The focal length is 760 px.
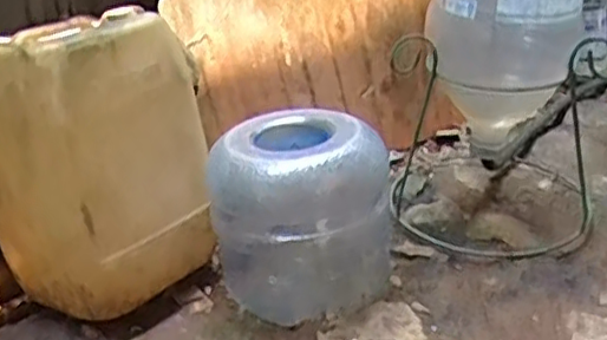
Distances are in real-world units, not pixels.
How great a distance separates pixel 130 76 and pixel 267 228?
0.270m

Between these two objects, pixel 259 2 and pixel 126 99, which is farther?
pixel 259 2

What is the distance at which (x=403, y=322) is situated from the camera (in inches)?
41.98

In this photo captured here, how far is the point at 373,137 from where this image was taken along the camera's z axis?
1.039 m

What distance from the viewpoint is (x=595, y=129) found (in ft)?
4.939

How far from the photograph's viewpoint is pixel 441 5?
106.8 centimetres

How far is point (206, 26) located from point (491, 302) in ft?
2.007

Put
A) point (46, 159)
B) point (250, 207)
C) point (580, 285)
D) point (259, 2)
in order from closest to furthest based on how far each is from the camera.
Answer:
point (46, 159)
point (250, 207)
point (580, 285)
point (259, 2)

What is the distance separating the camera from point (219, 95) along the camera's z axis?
1.250m

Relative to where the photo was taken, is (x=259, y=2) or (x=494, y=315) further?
(x=259, y=2)

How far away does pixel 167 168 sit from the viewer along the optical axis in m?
1.057

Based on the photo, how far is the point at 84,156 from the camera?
3.117 ft

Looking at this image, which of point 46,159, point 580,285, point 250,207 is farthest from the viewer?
point 580,285

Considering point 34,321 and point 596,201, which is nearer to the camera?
point 34,321

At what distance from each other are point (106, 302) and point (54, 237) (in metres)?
0.118

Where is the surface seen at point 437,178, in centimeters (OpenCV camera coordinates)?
(24.7, 1.6, 139.9)

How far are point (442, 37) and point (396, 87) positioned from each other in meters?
0.364

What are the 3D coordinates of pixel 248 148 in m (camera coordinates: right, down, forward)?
(-0.074, -0.030, 1.022)

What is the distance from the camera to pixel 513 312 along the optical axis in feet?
3.569

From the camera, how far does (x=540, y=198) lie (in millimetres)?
1366

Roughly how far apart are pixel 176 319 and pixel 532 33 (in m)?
0.642

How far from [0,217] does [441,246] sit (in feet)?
2.182

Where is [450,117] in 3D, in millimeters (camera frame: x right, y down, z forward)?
(316, -113, 1628)
